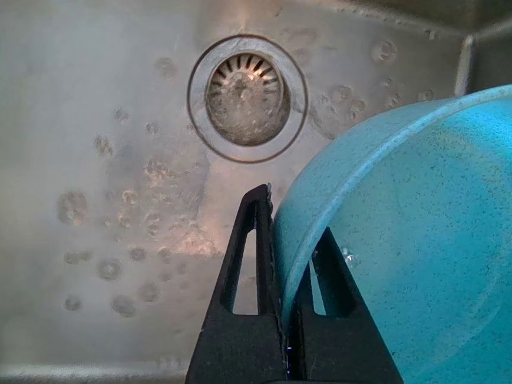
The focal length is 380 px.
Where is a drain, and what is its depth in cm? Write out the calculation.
Position in the image: (245, 93)
Edges: (247, 36), (247, 161)
Apparent size = 161 − 36 = 125 px
True size ≈ 11.1 cm
Depth = focal length × true size ÷ apparent size = 380 × 11.1 ÷ 125 = 33.7 cm
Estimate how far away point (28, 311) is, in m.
0.310
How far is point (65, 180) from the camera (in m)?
0.317
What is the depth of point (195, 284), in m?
0.345
